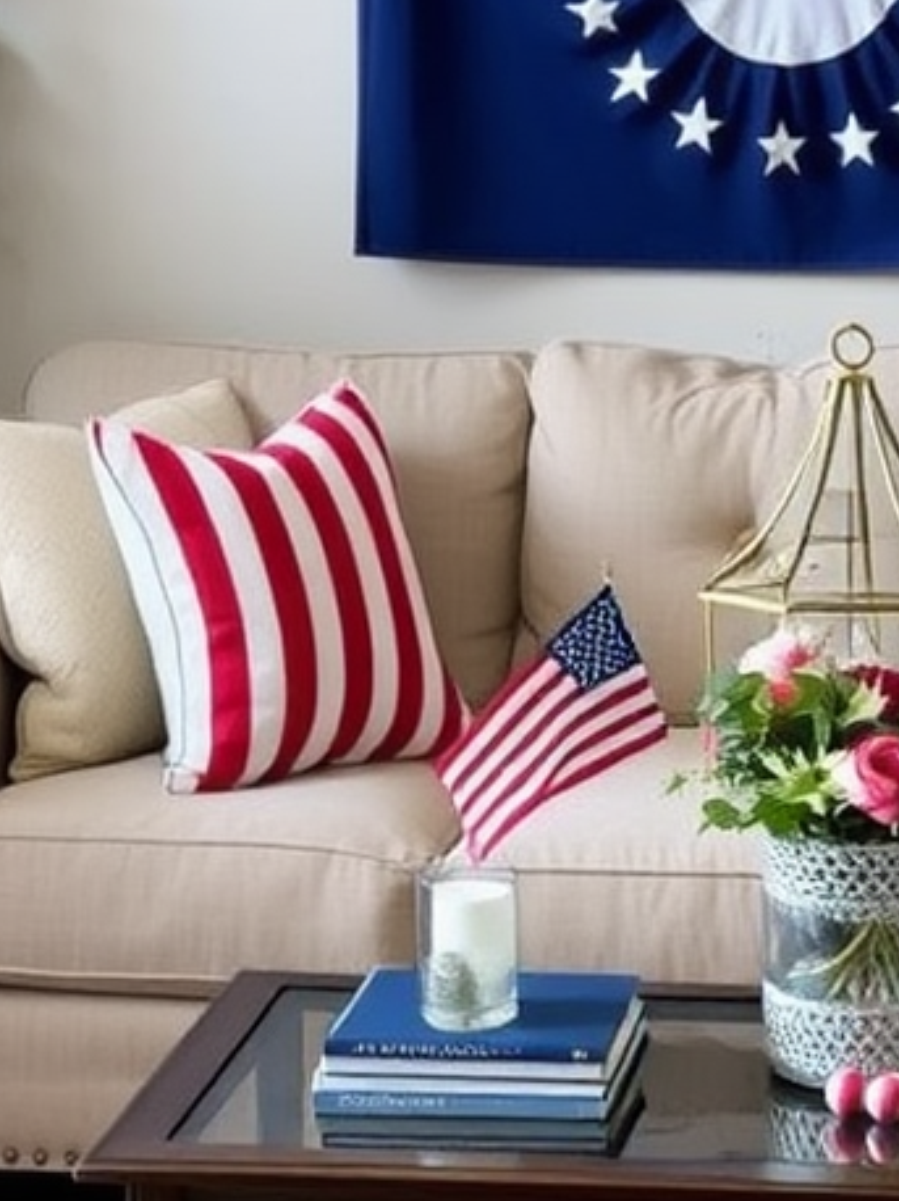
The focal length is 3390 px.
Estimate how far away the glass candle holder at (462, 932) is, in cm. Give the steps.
Endpoints: (462, 851), (462, 1035)
Real size ≈ 14.6 cm
Apparent size = 1035 - 851 = 184 px
Distance = focal length · real size / apparent size = 3390 · 14.6 / 184 = 269.0 cm
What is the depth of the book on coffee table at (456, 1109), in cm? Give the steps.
Endpoints: (313, 1122), (638, 1111)
Real size ≈ 25.1 cm
Apparent size = √((638 - 313)² + (1122 - 1111)²) = 325 px
Distance = focal length · real size / apparent size = 3390 · 25.1 / 325 = 261.8 cm
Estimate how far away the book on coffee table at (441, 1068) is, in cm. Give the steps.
Endpoints: (323, 1038), (644, 1038)
Real size ≈ 25.1 cm
Apparent size = 644 - 323 = 321 px
Distance = focal length · real size / apparent size = 3390 · 25.1 / 321 = 265.1 cm
